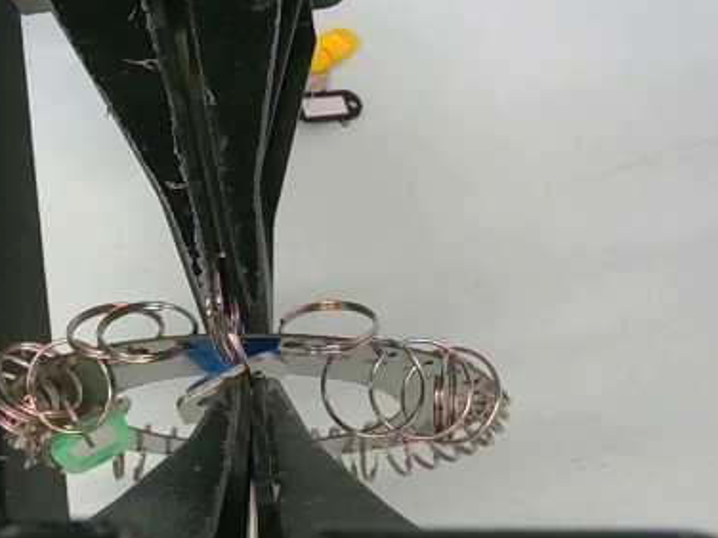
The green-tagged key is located 0.071 m from the end effector's fingertips.
